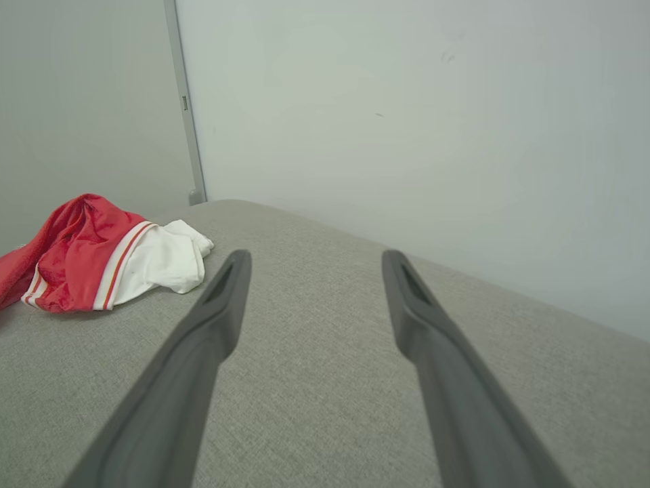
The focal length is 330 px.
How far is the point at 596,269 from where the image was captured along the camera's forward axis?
46.3cm

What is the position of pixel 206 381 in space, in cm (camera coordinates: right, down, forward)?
(-2.6, 3.0, 7.1)

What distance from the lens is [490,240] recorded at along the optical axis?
539 millimetres

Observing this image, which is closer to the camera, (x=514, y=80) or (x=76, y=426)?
(x=76, y=426)

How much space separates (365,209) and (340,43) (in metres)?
0.31

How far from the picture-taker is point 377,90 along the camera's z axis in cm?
57.1

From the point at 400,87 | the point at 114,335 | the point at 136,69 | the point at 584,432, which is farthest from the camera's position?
the point at 136,69

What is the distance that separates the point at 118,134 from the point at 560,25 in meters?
0.89

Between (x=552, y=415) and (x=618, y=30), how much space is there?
1.398 feet

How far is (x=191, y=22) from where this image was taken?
2.621 ft

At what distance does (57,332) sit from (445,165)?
560 mm

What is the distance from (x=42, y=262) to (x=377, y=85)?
0.55m

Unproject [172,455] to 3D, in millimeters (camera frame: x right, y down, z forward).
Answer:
(-26, 36, 55)

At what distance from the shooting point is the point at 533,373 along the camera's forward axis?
10.97 inches

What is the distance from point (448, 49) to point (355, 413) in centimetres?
50.0

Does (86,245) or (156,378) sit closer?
(156,378)

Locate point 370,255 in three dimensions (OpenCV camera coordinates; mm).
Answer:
(63, 16, 462)

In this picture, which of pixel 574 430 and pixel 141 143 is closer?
pixel 574 430

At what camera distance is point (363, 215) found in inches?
26.70

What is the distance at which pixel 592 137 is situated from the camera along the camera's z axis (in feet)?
1.37

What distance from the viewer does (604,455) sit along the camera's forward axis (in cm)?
21.7

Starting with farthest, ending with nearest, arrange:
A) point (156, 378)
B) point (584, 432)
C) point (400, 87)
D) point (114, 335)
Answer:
point (400, 87), point (114, 335), point (584, 432), point (156, 378)

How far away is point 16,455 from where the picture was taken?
0.713ft
